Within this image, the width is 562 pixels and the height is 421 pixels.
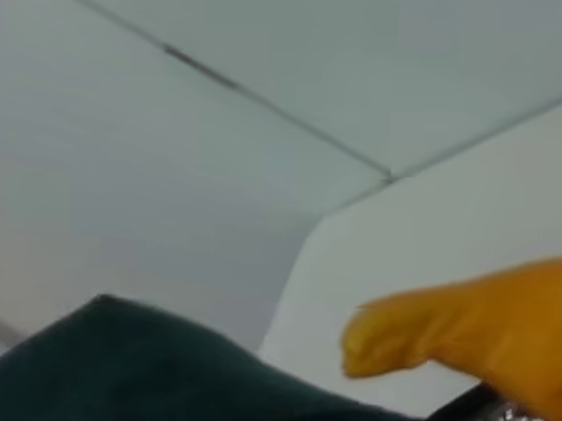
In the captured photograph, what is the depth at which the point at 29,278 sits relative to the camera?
3.618ft

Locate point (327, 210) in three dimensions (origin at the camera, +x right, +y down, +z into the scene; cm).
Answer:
(2.7, 0.0, 72.1)

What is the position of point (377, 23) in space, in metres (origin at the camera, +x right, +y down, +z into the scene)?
(0.042, -0.081, 0.524)

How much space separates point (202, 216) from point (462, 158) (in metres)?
0.246

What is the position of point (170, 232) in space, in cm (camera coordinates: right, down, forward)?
(-7.7, 1.5, 85.0)

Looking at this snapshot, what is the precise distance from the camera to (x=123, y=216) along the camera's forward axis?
854 mm

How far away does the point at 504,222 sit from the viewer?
0.529 metres

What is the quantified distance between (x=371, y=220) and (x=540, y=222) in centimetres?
17.9

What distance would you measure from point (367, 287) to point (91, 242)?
0.355m

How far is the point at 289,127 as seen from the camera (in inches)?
25.35

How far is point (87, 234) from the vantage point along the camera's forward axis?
3.020 ft

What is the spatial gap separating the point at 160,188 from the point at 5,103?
0.363ft

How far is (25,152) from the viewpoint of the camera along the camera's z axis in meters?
0.808

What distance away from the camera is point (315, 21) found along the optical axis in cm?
53.9

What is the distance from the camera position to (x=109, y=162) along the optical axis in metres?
0.769

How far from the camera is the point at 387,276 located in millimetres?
616
